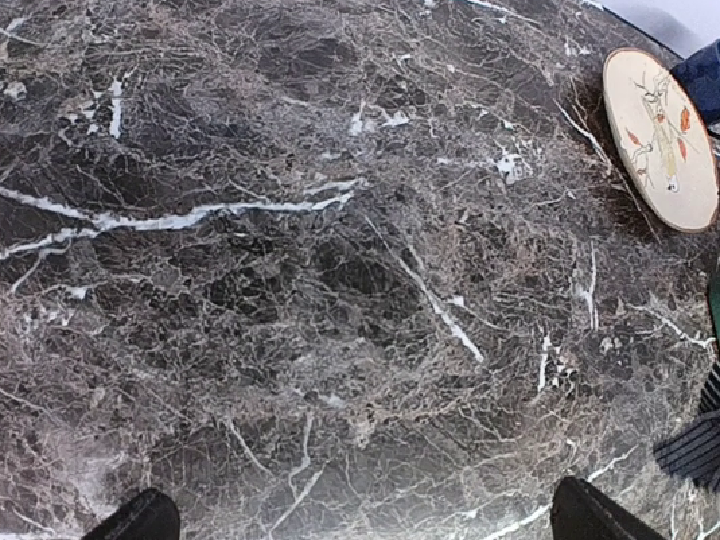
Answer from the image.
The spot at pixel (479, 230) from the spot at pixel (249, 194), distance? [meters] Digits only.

0.150

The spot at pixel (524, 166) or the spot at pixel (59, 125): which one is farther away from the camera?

spot at pixel (524, 166)

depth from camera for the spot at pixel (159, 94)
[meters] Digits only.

0.243

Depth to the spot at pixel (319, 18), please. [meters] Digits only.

0.289

